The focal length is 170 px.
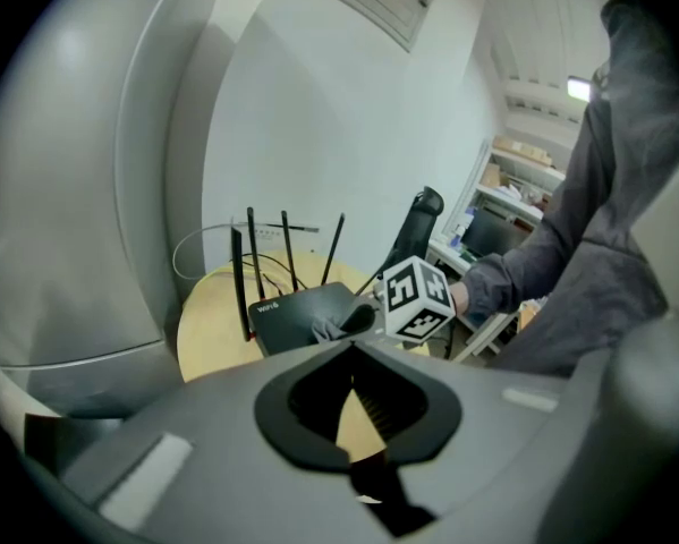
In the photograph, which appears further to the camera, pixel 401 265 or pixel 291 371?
pixel 401 265

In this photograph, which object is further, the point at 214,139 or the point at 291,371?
the point at 214,139

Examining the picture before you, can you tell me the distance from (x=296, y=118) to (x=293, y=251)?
43.5 centimetres

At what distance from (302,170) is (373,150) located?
0.291 m

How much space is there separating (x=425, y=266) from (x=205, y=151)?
576 mm

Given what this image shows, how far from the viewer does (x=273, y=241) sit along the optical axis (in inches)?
22.51

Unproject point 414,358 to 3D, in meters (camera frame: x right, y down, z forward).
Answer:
(0.039, 0.046, 0.080)

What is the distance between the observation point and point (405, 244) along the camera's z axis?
971 millimetres

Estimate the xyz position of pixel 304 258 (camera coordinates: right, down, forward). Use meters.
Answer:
(-0.124, -0.046, 0.596)

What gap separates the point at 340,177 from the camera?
0.564 metres

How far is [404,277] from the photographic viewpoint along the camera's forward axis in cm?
20.4

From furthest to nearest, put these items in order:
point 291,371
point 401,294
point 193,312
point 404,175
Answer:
point 404,175, point 193,312, point 401,294, point 291,371

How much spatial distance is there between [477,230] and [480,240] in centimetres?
8.2

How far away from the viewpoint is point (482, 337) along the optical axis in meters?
1.004

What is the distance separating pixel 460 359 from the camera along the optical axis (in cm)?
115.7

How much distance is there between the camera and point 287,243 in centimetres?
31.5

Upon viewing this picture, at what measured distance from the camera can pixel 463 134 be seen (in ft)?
2.350

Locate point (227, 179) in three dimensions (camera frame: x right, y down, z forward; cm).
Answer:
(-32.1, -25.7, 40.2)

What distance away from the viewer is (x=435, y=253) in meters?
1.206

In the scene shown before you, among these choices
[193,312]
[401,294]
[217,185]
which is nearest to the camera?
[401,294]

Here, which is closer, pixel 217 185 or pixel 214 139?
pixel 214 139

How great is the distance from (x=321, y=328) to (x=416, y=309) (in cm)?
16.7

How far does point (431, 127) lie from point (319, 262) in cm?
82.6
